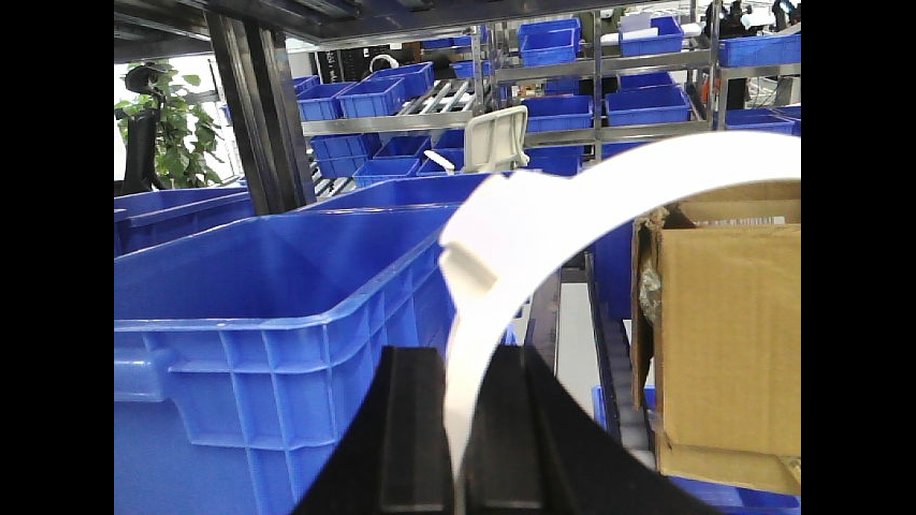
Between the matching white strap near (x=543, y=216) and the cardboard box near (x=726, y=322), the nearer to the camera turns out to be the matching white strap.
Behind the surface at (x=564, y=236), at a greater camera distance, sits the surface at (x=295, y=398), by 23.0 centimetres.
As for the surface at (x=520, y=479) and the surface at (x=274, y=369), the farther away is the surface at (x=274, y=369).
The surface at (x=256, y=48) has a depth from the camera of 89.8 centimetres.
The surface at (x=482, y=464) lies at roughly 8.1 centimetres from the camera.
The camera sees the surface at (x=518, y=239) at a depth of 9.7 centimetres.
